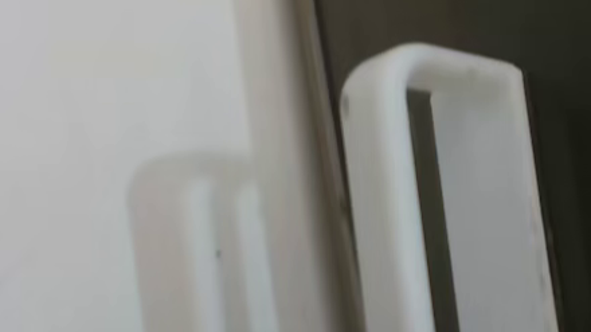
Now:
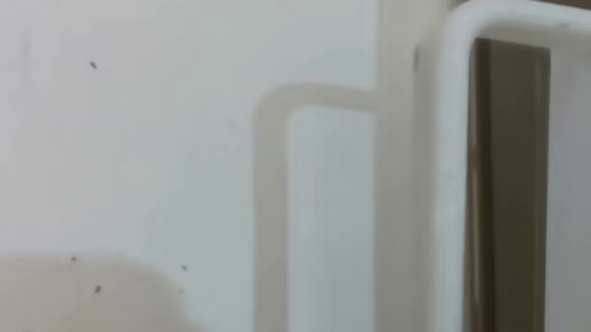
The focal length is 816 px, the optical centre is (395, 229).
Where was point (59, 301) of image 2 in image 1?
out of view
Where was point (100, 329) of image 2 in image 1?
out of view
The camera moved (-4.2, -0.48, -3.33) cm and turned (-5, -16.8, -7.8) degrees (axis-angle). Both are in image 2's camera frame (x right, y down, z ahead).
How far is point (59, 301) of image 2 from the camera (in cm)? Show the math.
In image 1: out of view, so can't triangulate
Estimated depth ≈ 15.7 cm
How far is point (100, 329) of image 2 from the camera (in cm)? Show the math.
In image 1: out of view, so can't triangulate
Estimated depth ≈ 16.0 cm
